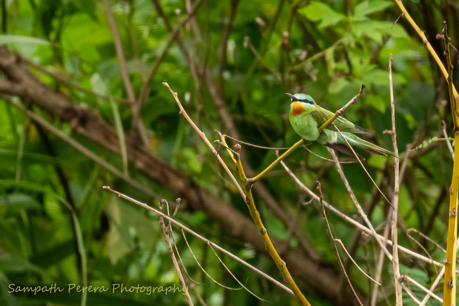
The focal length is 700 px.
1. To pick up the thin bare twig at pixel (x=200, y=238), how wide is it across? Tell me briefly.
Somewhere near 0.5 cm.
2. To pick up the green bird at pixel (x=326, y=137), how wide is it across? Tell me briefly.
Somewhere near 5.8 cm.
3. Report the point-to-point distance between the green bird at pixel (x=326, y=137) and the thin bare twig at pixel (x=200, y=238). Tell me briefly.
Around 30.2 cm, point to point.
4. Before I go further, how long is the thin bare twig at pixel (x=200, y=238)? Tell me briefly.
34.7 cm end to end.
